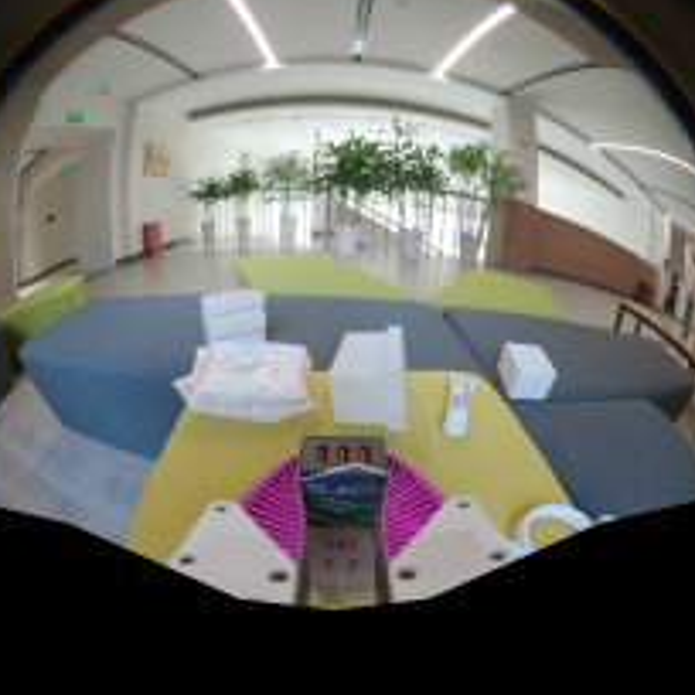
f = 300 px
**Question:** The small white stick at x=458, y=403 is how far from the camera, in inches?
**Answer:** 12.6 inches.

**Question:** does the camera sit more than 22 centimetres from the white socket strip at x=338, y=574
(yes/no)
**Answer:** No.

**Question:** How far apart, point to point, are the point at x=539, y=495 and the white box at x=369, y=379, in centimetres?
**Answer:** 22.1 centimetres.

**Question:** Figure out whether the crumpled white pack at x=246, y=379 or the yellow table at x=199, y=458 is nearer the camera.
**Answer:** The yellow table.

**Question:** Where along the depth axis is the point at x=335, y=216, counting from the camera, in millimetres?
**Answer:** 4461 millimetres.

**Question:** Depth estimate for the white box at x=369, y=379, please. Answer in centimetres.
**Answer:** 28.9 centimetres.

